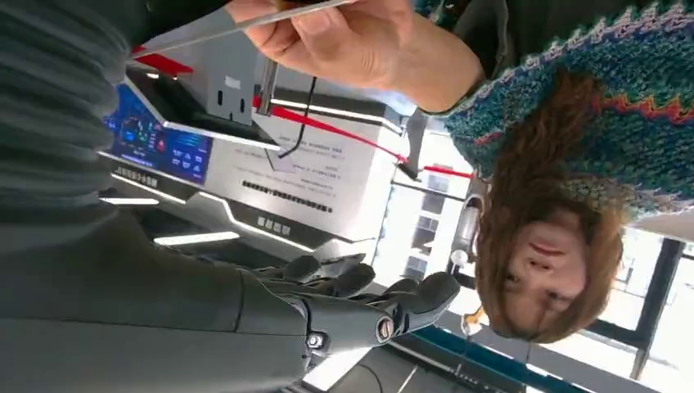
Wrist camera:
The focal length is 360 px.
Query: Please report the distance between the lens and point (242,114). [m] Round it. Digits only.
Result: 1.2
